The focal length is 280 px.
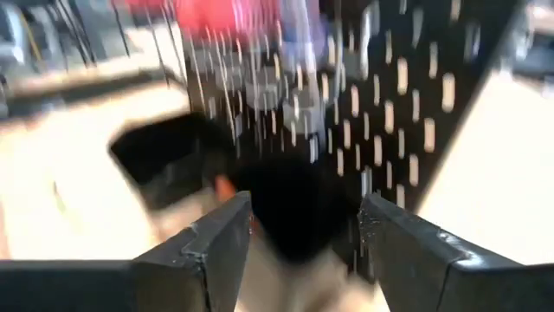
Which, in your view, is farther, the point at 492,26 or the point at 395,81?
the point at 395,81

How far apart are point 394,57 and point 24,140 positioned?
0.589 meters

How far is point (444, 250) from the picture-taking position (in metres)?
0.063

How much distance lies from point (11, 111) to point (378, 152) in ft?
2.188

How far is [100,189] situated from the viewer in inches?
15.25

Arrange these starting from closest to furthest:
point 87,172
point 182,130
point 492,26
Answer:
point 492,26 < point 182,130 < point 87,172

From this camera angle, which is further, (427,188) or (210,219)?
(427,188)

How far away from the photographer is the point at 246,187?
305 mm

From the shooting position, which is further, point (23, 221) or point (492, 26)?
point (23, 221)

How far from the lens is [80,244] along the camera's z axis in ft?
1.027

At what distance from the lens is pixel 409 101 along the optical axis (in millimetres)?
160

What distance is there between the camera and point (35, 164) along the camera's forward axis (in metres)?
0.422

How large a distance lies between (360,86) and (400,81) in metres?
0.025

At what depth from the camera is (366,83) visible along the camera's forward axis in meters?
0.173

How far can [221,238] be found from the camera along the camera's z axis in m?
0.071

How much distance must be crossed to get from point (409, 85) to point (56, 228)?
39.8 cm

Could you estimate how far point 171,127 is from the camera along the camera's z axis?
1.075ft

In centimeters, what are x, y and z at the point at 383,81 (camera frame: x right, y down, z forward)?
(6.0, -4.5, 16.5)

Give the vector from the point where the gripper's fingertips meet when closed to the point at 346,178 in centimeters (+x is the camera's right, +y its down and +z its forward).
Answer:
(3.9, -0.3, 10.4)

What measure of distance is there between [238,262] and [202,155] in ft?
0.886

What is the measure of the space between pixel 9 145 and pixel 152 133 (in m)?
0.332

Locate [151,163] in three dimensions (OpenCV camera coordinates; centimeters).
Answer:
(-14.8, 0.6, 32.0)

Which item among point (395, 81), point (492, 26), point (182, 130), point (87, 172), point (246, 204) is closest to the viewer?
point (246, 204)

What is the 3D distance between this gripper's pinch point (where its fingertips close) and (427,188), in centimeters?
10.2

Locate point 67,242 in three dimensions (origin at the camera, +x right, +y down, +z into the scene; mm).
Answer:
(-242, 95, 314)

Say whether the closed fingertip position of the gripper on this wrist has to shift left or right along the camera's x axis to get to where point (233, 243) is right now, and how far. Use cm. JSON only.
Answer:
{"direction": "left", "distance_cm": 2.5}

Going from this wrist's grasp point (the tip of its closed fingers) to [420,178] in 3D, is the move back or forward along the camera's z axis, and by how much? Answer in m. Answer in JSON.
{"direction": "forward", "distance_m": 0.064}
